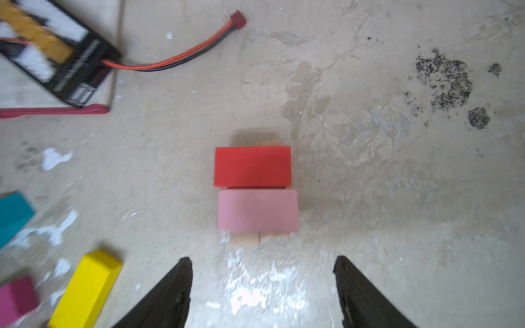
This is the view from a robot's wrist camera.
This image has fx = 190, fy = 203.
If a hand at the photo's centre reaches for the yellow bar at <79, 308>, does it go left or right? -> Left
If the robot clears objects from left to right in the image, which does it pick first, the yellow bar or the pale pink wooden block at <252, 210>? -> The yellow bar
